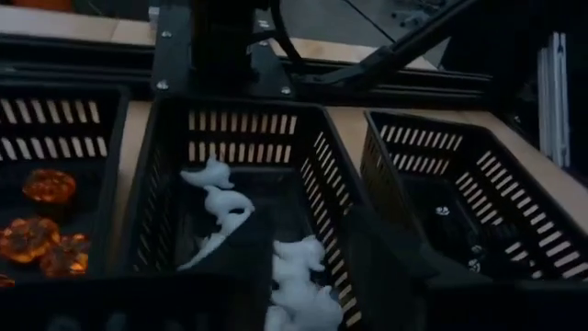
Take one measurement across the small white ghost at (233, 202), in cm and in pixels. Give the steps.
Real size: about 2.9 cm
Edge pixels: (205, 202), (252, 202)
Size in pixels = 252 - 205 = 47 px
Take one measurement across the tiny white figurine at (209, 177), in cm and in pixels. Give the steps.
Real size: about 2.6 cm
Edge pixels: (195, 186), (229, 166)
Size in pixels = sqrt((229 - 195)^2 + (186 - 166)^2) = 39 px
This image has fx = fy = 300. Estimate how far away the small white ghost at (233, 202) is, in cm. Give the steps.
Distance from the camera = focal length * real size / size in pixels = 300 * 2.9 / 47 = 18.5 cm
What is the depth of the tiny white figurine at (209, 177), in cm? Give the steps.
Distance from the camera = focal length * real size / size in pixels = 300 * 2.6 / 39 = 20.0 cm
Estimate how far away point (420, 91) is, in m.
0.360
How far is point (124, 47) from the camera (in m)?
0.279
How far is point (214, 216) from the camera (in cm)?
18.6
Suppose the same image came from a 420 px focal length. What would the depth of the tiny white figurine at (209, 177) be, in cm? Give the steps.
Distance from the camera = focal length * real size / size in pixels = 420 * 2.6 / 39 = 28.0 cm
